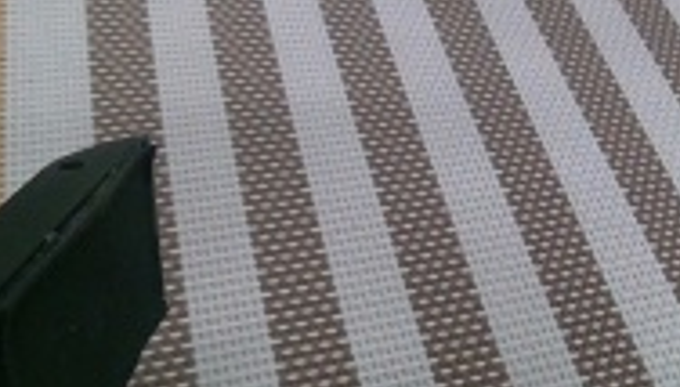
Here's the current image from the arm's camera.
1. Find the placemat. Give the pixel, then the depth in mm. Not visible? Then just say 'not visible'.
446,153, 143 mm
